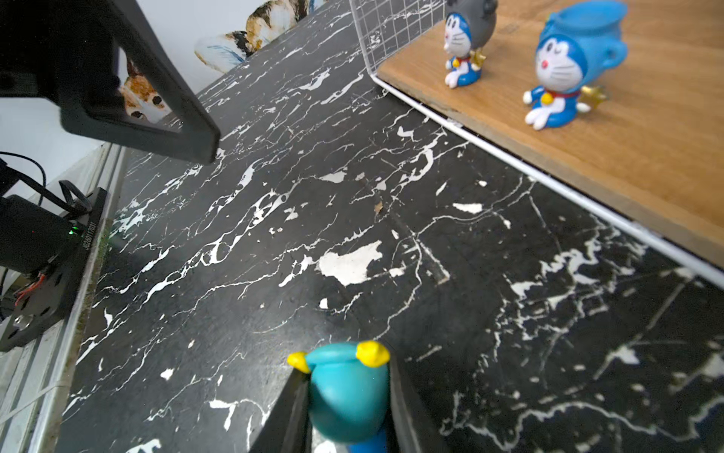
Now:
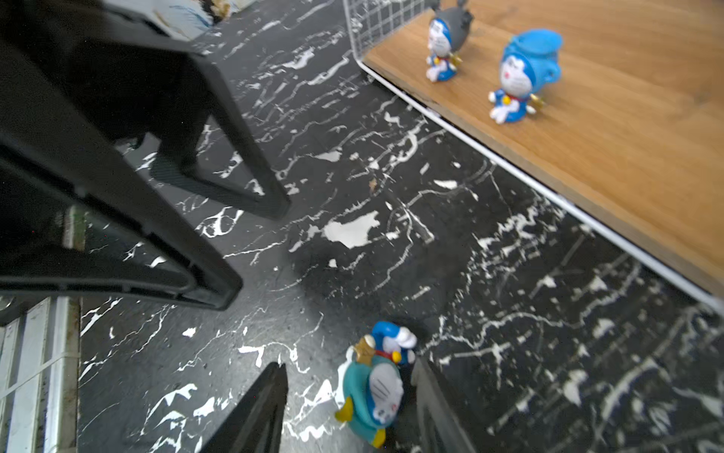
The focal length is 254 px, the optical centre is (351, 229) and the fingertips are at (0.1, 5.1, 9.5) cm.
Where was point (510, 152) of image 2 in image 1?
[556, 165]
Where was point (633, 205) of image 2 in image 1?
out of view
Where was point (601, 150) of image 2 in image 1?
[703, 156]
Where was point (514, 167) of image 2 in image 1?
[563, 185]
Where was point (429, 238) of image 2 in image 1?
[444, 277]
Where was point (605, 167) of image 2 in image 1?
[713, 179]
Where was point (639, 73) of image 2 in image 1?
out of view
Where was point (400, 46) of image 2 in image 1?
[417, 55]
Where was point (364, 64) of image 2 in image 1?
[377, 78]
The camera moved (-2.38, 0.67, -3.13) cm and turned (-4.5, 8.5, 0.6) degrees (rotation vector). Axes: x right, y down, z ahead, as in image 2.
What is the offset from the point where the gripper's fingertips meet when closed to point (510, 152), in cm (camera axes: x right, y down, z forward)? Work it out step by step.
In image 1: (556, 165)
Lens distortion: small
Without the rotation = (556, 165) rotated by (4.5, -8.5, -0.6) degrees = (503, 149)
Shift in x = 503 - 510 = -7 px, too small to triangulate
Estimated depth ≈ 16.8 cm
Right of the camera ≈ 10.6 cm
Down from the camera ≈ -4.8 cm
Offset = (right, down, depth) - fingertips = (10.6, -4.8, 16.8) - (0.1, 5.1, 9.5) = (10.5, -9.9, 7.3) cm
Between the fingers? no
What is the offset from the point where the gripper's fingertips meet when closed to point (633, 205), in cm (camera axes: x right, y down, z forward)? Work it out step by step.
In image 1: out of view, so can't triangulate
Estimated depth ≈ 13.5 cm
Right of the camera = (x - centre x) · depth / focal length = (633 - 351) · 13.5 / 254 = 15.0 cm
Down from the camera = (y - centre y) · depth / focal length = (205 - 229) · 13.5 / 254 = -1.3 cm
Offset = (right, down, depth) - fingertips = (15.0, -1.3, 13.5) - (0.1, 5.1, 9.5) = (14.9, -6.4, 4.0) cm
Between the fingers? no
